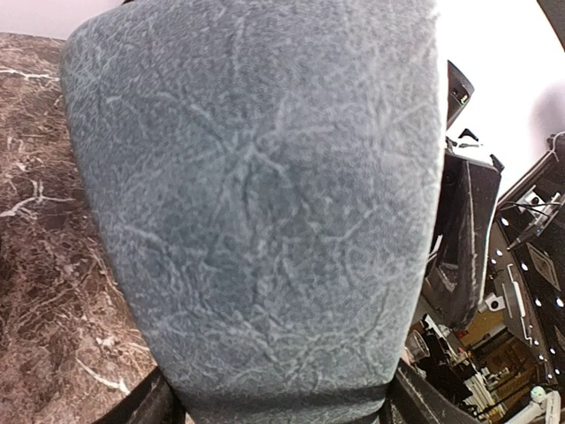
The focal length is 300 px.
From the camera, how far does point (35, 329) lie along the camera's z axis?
0.181 metres

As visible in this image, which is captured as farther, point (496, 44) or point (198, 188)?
point (496, 44)

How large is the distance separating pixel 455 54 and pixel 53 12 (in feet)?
2.847

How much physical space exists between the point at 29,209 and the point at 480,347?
4622mm

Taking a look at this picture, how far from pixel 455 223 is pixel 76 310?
296 mm

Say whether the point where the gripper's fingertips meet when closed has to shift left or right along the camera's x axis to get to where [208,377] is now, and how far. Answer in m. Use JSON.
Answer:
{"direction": "left", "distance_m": 0.018}

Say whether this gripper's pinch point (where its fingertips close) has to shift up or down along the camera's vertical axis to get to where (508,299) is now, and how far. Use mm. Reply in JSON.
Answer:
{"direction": "down", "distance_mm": 160}

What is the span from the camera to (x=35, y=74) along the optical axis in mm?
353

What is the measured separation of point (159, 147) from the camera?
4.6 cm

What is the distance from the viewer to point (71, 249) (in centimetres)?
26.2

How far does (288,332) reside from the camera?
60 millimetres

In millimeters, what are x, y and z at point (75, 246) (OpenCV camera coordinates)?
(-208, 35, 268)

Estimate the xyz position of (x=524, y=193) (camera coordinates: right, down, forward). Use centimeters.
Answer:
(64.4, -5.2, 59.5)

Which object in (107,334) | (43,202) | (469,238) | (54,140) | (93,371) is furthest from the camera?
(54,140)

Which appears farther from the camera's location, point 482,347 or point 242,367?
point 482,347

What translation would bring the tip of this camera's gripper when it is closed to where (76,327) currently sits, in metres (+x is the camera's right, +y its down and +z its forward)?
(-0.178, 0.047, 0.123)

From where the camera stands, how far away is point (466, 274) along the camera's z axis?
0.092m

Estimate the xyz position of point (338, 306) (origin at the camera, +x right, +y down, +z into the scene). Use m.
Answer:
(0.013, 0.018, 0.057)

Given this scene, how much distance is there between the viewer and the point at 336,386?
2.62 inches

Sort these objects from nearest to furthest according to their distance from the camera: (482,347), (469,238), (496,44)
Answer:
1. (469,238)
2. (496,44)
3. (482,347)

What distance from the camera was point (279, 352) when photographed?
0.202 ft

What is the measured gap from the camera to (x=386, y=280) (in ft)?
0.180

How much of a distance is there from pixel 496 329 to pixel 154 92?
15.035 ft

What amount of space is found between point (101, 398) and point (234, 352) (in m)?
0.222

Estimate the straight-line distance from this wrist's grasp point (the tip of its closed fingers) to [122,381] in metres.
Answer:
0.208

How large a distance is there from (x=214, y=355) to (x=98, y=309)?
249 millimetres

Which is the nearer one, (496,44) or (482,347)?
(496,44)
